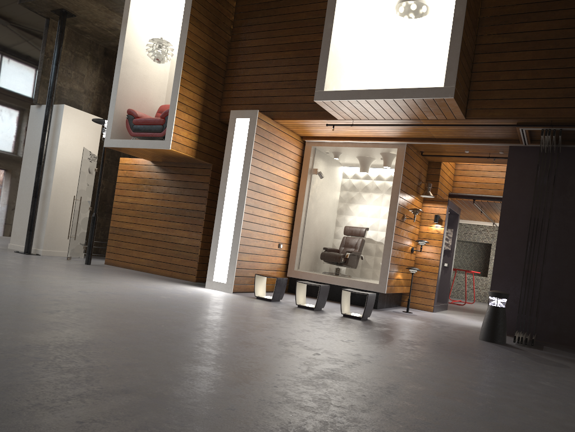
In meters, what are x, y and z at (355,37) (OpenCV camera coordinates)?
(1.10, -3.27, 8.01)

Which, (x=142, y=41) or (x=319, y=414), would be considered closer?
(x=319, y=414)

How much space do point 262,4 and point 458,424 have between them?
8.31m

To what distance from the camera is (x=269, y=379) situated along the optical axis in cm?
323

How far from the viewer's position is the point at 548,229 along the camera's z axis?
6772 millimetres

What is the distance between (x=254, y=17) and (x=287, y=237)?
13.5ft

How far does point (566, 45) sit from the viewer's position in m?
6.61

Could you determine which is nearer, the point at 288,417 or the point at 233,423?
the point at 233,423

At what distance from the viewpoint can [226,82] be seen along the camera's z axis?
9.29 meters

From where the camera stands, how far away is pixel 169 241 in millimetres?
9638

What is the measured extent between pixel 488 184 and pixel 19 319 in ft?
32.5

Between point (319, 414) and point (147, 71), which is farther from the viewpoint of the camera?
point (147, 71)

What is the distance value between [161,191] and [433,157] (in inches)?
214

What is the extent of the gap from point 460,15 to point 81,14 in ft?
25.7

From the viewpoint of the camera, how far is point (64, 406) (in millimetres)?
2269

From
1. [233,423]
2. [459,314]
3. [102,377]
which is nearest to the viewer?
[233,423]

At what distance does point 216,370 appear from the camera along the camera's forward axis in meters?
3.25

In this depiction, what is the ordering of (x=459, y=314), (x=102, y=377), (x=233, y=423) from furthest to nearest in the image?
(x=459, y=314) > (x=102, y=377) > (x=233, y=423)

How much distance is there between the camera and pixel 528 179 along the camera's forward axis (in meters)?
7.99

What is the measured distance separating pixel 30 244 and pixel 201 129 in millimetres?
4514

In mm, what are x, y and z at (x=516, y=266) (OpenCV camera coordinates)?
(3666, 407, 7969)

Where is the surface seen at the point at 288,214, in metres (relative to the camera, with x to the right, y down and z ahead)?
(0.02, -0.52, 9.61)

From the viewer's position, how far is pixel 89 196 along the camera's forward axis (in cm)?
1102
